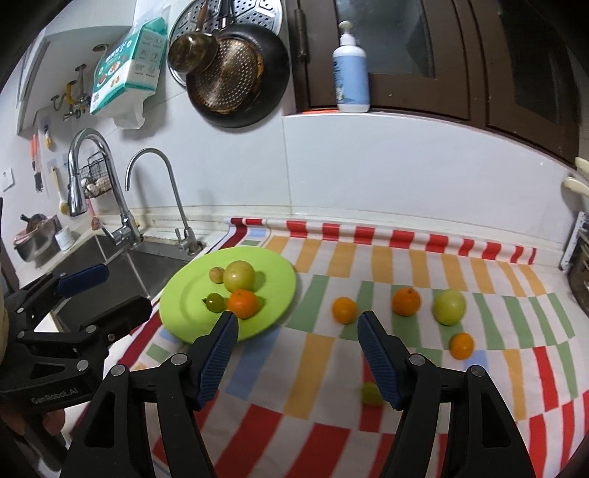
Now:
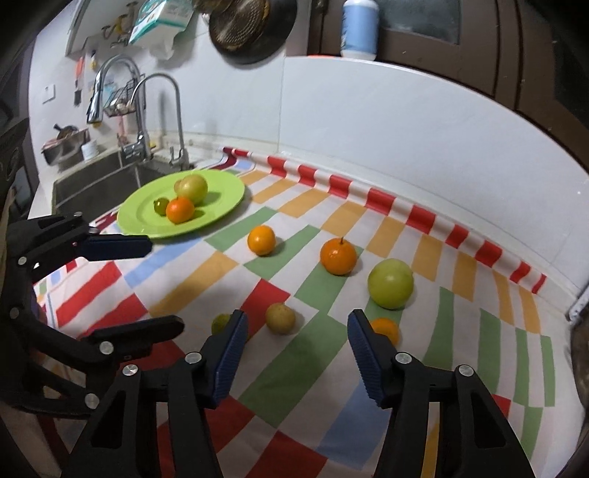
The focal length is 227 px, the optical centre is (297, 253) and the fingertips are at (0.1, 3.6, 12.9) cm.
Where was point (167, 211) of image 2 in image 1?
[231, 309]
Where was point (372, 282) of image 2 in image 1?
[441, 312]
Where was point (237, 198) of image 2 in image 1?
[290, 275]
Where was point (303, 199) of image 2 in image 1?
[339, 257]
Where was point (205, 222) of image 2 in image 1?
[279, 312]
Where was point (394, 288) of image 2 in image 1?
[457, 310]
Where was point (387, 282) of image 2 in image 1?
[453, 308]
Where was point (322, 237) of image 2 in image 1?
[380, 288]
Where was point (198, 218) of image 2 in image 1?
[264, 308]
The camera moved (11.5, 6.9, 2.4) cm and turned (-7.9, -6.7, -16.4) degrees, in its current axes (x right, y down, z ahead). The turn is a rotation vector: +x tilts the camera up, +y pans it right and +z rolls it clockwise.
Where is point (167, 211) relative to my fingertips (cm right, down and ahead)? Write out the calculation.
In image 1: (231, 309)
Lens distortion: too large to triangulate
Depth by eye ≈ 27.1 cm
Right of the camera ≈ -17.8 cm
Down from the camera ≈ -5.7 cm
From the fingertips = (right, down, depth) − fingertips = (-17.8, -5.7, 27.1) − (0.1, 3.6, 12.9) = (-17.9, -9.3, 14.2) cm
Would the fingertips close on that exact spot? no
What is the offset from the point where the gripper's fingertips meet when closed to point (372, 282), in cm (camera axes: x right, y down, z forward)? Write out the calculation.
In image 1: (441, 312)
Lens distortion: too large to triangulate
Depth by eye ≈ 21.3 cm
Right of the camera ≈ 7.3 cm
Down from the camera ≈ 2.9 cm
From the fingertips = (right, down, depth) − fingertips = (7.3, 2.9, 21.3) − (0.1, 3.6, 12.9) = (7.2, -0.7, 8.4) cm
Would the fingertips close on that exact spot? no
